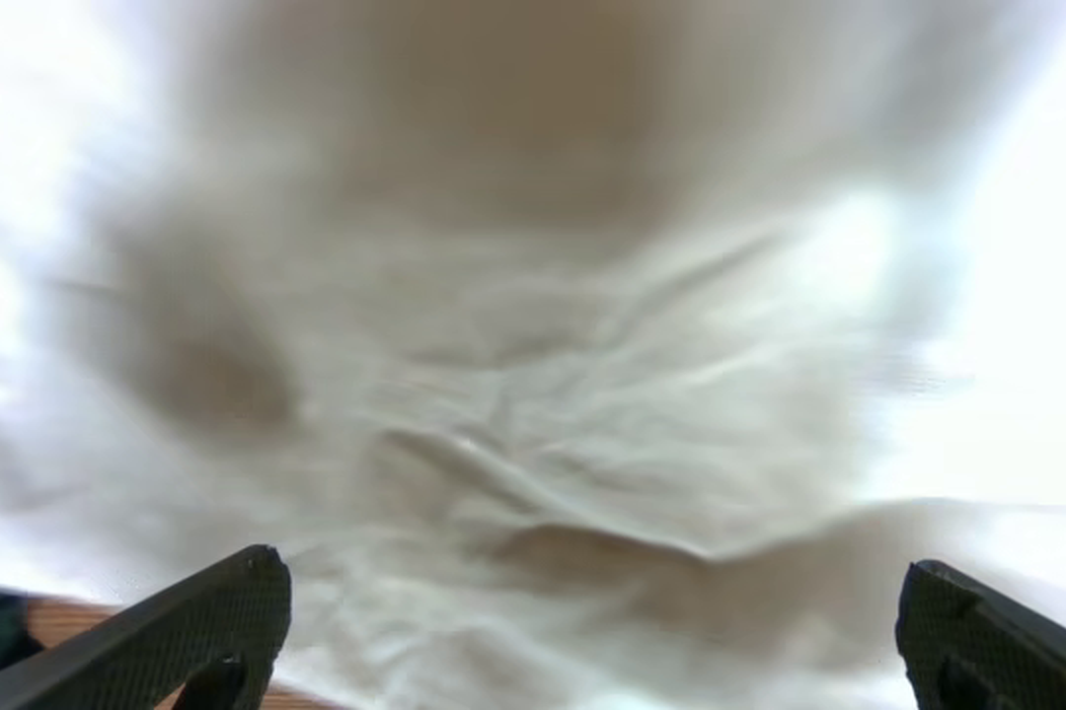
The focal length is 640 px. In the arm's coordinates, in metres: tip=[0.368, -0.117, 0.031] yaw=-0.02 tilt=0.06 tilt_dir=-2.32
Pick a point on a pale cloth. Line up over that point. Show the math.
Pale cloth: at (462, 283)
Going straight down, the gripper lands at: (602, 439)
Offset right in the image: about -0.025 m
Offset up in the image: about 0.033 m
Image right, in the arm's axes = (cos(yaw), sin(yaw)) = (cos(-0.02), sin(-0.02)) = (1.000, -0.020)
Image up, in the arm's axes = (-sin(yaw), cos(yaw)) = (0.020, 1.000)
Move = offset right * image right + offset up * image up = -0.025 * (1.000, -0.020) + 0.033 * (0.020, 1.000) = (-0.024, 0.034) m
Goal = tip + move = (0.368, -0.117) + (-0.024, 0.034) = (0.344, -0.083) m
Distance to move = sqrt((-0.024)^2 + 0.034^2) = 0.042 m
Lined up before moving (within 0.02 m)? 0.042 >= 0.02, so no
